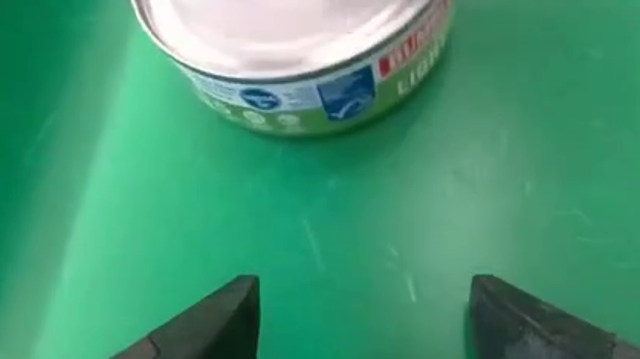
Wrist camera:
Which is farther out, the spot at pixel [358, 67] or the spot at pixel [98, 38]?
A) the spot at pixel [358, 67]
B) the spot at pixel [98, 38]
B
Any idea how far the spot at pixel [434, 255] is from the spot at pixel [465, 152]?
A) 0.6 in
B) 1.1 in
B
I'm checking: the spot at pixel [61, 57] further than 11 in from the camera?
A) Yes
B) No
B
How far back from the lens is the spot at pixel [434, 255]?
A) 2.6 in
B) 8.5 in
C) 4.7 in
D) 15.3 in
C
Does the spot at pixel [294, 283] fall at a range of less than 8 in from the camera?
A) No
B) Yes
B
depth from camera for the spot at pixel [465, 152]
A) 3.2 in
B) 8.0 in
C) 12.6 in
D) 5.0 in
D
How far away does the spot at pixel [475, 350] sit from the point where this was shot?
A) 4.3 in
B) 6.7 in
A
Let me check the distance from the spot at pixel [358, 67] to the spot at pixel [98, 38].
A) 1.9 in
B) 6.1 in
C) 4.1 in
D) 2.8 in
C
